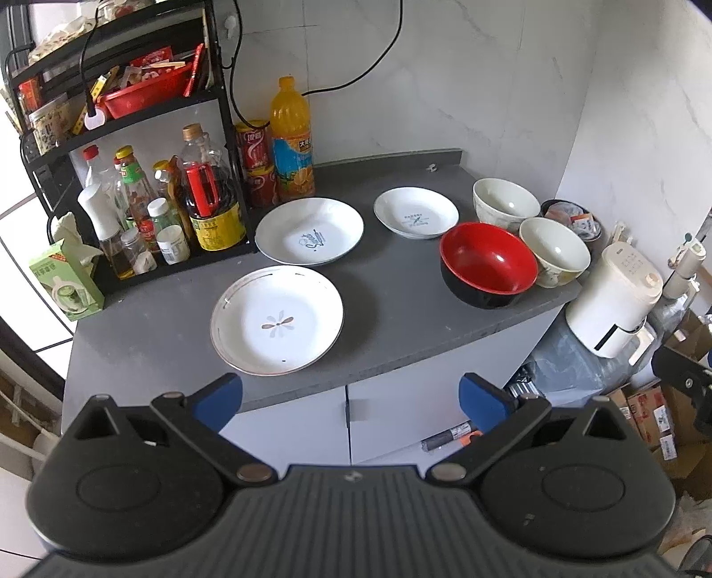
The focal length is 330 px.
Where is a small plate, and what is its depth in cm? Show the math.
Pixel: (416, 212)
Opposite edges: (374, 213), (459, 213)
Apparent size = 459 − 374 = 85 px
True size ≈ 17.6 cm
Distance from the camera = focal length × true size ÷ apparent size = 330 × 17.6 ÷ 85 = 68.3 cm
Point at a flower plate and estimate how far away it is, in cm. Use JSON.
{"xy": [276, 320], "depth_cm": 50.8}
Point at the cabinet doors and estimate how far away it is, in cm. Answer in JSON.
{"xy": [392, 418], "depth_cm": 70.0}
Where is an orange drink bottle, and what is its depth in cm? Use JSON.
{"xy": [292, 142], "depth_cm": 60.2}
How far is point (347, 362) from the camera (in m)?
0.467
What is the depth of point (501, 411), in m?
0.099
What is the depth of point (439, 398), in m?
0.704
